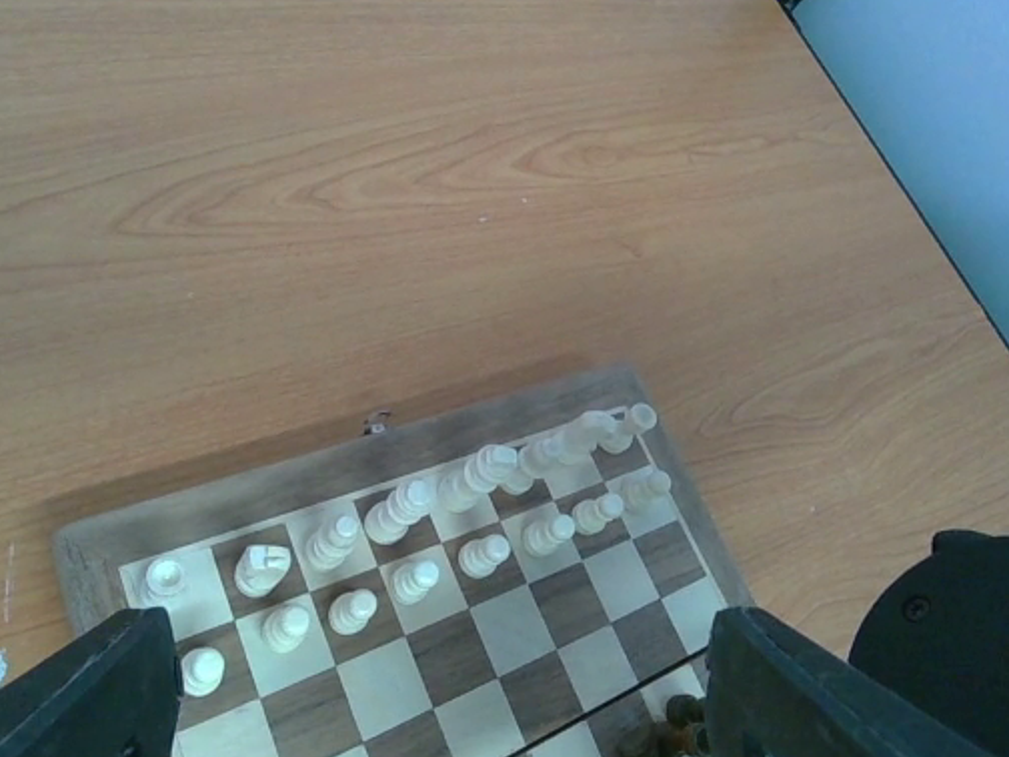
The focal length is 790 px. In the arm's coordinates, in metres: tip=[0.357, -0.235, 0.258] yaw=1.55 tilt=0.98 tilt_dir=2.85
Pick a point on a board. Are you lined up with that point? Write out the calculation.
Board: pixel (331, 739)
Going straight down, the gripper lands at: (217, 743)
Gap right in the picture ≈ 0.041 m
Gap up in the picture ≈ 0.003 m
Picture right, in the arm's axes = (cos(yaw), sin(yaw)) = (cos(1.55), sin(1.55)) = (0.021, 1.000)
Picture up, in the arm's axes = (-sin(yaw), cos(yaw)) = (-1.000, 0.021)
Move = gap right · picture right + gap up · picture up = 0.041 · (0.021, 1.000) + 0.003 · (-1.000, 0.021) = (-0.002, 0.041) m
Goal = tip + move = (0.357, -0.235) + (-0.002, 0.041) = (0.355, -0.194) m
Distance to move = √((-0.002)² + 0.041²) = 0.041 m
Lined up (within 0.02 m)? 0.041 ≥ 0.02, so no
